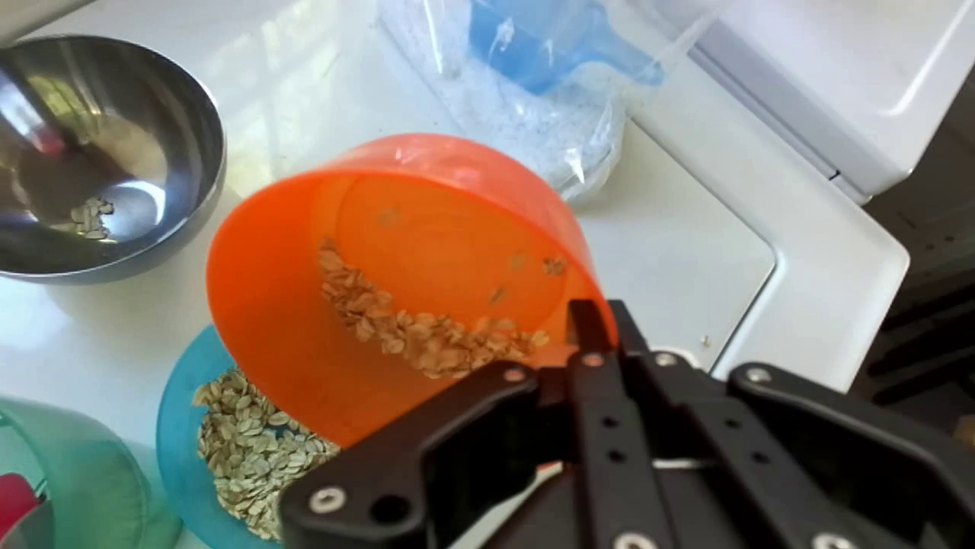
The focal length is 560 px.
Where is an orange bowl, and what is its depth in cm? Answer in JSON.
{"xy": [438, 214], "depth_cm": 18.2}
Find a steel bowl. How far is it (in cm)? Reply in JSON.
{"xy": [113, 143], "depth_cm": 28.3}
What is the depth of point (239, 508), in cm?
24.8
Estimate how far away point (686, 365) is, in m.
0.13
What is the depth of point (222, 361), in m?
0.26
